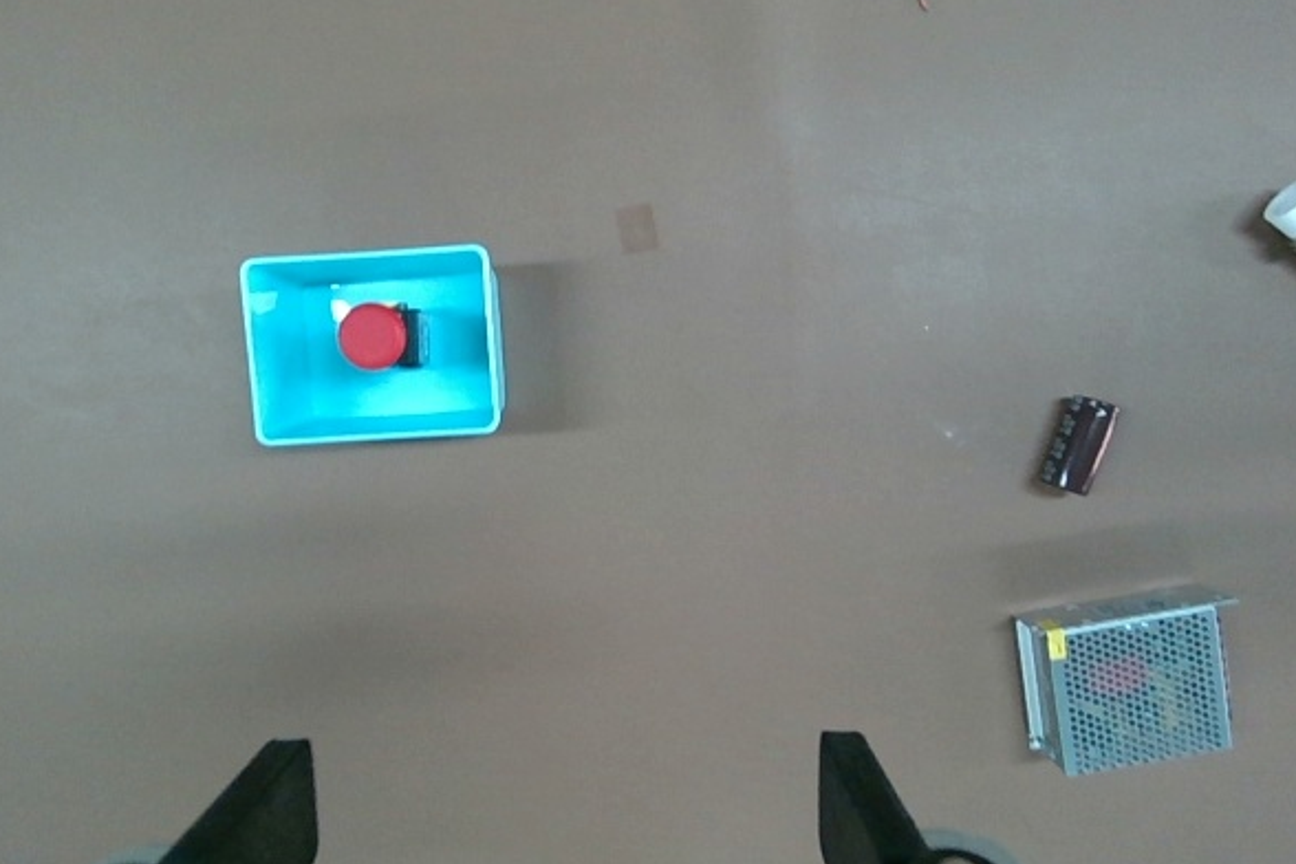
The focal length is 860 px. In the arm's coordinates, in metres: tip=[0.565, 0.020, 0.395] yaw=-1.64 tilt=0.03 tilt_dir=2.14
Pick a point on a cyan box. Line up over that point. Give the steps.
Cyan box: at (380, 430)
Spot straight below the gripper: (624, 463)
Offset right in the image ≈ -0.142 m
Offset up in the image ≈ 0.030 m
Image right, in the arm's axes = (cos(yaw), sin(yaw)) = (cos(-1.64), sin(-1.64)) = (-0.069, -0.998)
Image up, in the arm's axes = (-sin(yaw), cos(yaw)) = (0.998, -0.069)
Move = offset right * image right + offset up * image up = -0.142 * (-0.069, -0.998) + 0.030 * (0.998, -0.069) = (0.040, 0.140) m
New position = tip + move = (0.565, 0.020) + (0.040, 0.140) = (0.605, 0.160) m
Distance to move = sqrt(0.040^2 + 0.140^2) = 0.146 m
Already lined up (within 0.02 m)? 0.146 >= 0.02, so no
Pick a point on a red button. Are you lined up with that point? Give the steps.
Red button: at (371, 333)
Spot straight below the gripper: (624, 463)
Offset right in the image ≈ -0.139 m
Offset up in the image ≈ 0.088 m
Image right, in the arm's axes = (cos(yaw), sin(yaw)) = (cos(-1.64), sin(-1.64)) = (-0.069, -0.998)
Image up, in the arm's axes = (-sin(yaw), cos(yaw)) = (0.998, -0.069)
Move = offset right * image right + offset up * image up = -0.139 * (-0.069, -0.998) + 0.088 * (0.998, -0.069) = (0.097, 0.133) m
New position = tip + move = (0.565, 0.020) + (0.097, 0.133) = (0.662, 0.153) m
Distance to move = sqrt(0.097^2 + 0.133^2) = 0.165 m
Lined up (within 0.02 m)? 0.165 >= 0.02, so no
